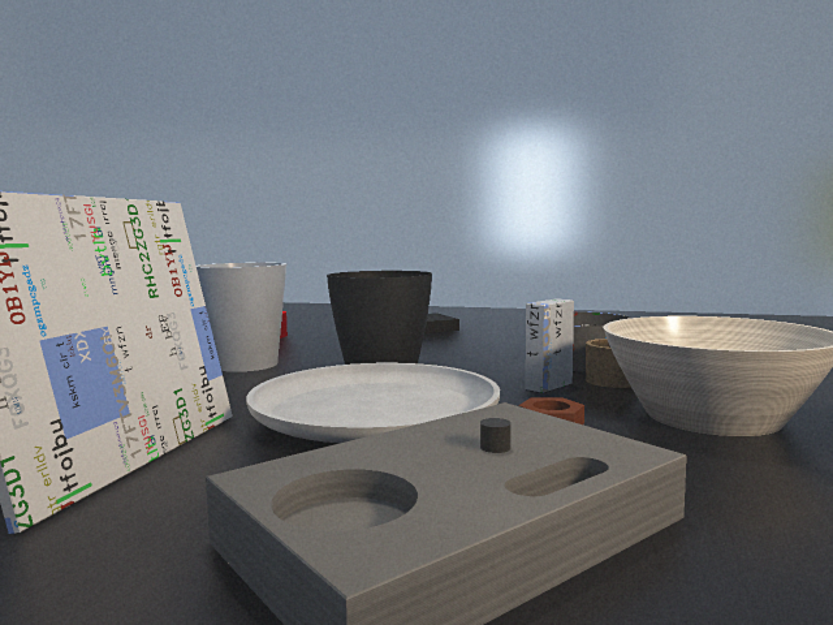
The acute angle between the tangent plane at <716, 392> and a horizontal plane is 62 degrees.
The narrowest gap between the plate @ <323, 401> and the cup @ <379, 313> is 1 inch.
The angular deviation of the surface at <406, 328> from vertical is 11 degrees.
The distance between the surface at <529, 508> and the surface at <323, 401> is 9 inches.
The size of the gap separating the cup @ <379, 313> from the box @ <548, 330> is 4 inches.
